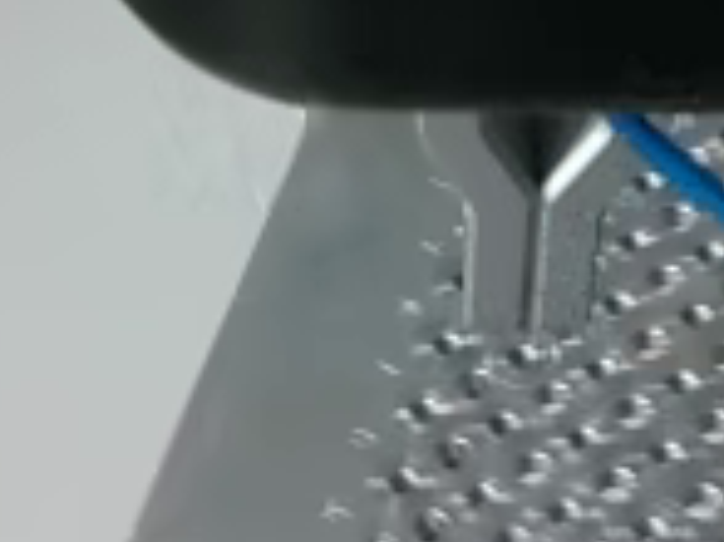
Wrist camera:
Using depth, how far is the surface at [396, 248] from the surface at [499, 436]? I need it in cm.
6.4 centimetres
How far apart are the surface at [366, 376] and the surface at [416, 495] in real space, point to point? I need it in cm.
3.7 centimetres
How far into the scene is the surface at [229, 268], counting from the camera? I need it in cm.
42.9 centimetres
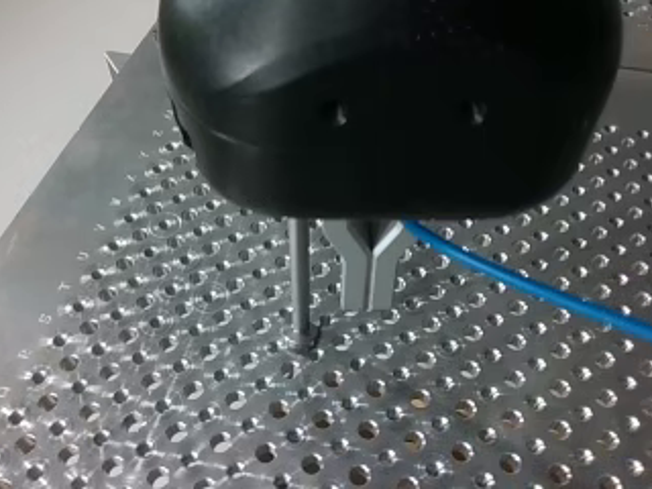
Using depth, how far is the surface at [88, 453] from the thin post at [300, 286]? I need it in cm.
11.4 centimetres
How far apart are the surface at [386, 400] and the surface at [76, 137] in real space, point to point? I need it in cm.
25.0 centimetres
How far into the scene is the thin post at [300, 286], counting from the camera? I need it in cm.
26.1 centimetres
